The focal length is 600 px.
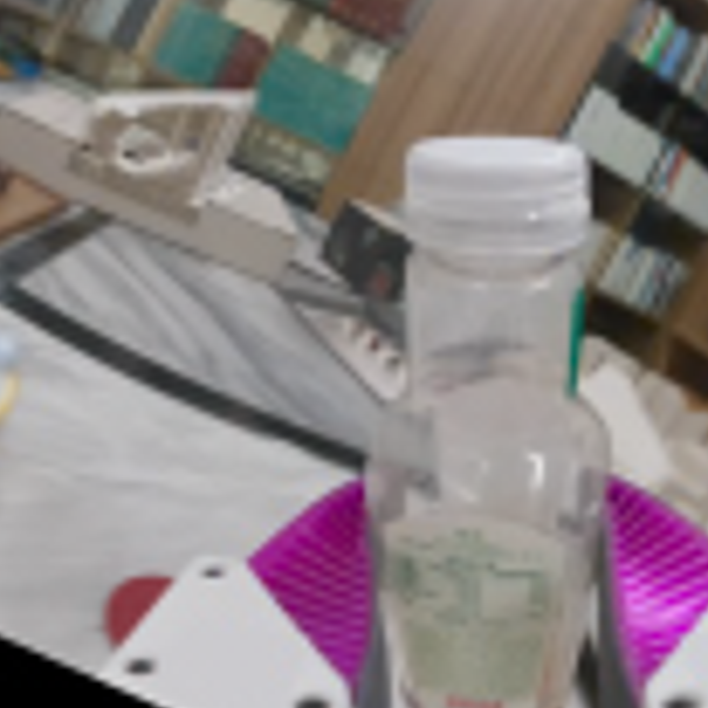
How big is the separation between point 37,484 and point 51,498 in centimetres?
1.5

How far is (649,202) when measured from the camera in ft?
8.525

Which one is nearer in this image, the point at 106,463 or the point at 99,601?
the point at 99,601

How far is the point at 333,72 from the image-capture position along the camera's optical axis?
2.156m

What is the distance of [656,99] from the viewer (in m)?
2.563

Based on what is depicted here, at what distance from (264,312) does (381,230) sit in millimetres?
202

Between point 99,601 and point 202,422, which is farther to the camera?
point 202,422

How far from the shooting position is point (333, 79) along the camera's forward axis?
2.168 m

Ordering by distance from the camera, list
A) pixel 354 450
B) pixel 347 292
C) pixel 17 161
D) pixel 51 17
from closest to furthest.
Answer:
pixel 354 450 → pixel 17 161 → pixel 347 292 → pixel 51 17

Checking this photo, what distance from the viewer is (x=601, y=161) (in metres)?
2.247

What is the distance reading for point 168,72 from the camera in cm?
212.3

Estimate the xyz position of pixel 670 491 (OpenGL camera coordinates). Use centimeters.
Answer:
(42.7, -21.0, -74.7)

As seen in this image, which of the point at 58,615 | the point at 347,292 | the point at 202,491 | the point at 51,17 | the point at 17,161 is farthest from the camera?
the point at 51,17

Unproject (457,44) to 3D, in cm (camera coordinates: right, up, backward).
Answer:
(36.2, 118.1, -206.8)

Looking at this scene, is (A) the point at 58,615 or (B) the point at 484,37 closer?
(A) the point at 58,615

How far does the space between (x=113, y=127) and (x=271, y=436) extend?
55.3 centimetres

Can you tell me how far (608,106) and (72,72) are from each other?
7.698ft

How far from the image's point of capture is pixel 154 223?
86.4 centimetres

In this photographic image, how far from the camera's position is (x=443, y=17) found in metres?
2.026

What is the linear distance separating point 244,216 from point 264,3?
65.03 inches

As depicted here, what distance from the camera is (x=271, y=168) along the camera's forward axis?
238.7 centimetres

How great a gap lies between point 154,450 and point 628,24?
2.493 m

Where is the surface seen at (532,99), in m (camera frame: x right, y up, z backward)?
(0.685, 1.000, -2.144)
